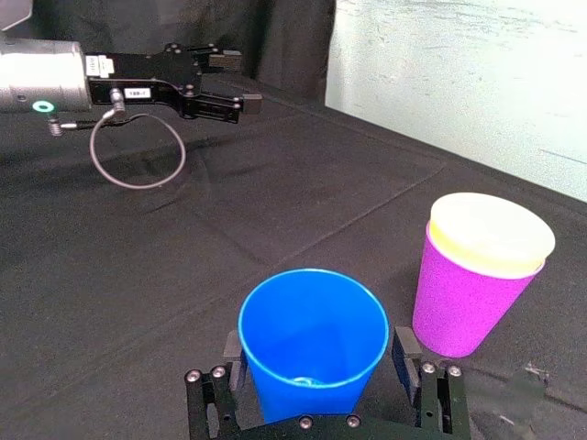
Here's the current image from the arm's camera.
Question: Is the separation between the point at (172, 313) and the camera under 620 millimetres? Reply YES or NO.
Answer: YES

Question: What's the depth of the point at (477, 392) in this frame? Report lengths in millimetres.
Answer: 216 millimetres.

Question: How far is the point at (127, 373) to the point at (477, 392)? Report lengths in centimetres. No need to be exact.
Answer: Somewhere around 21 centimetres.

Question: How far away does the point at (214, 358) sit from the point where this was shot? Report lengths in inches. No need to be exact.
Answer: The depth is 9 inches.

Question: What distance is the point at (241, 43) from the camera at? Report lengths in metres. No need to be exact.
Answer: Estimated at 0.79 metres.

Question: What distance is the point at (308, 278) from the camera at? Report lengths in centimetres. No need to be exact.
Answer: I'd say 18 centimetres.

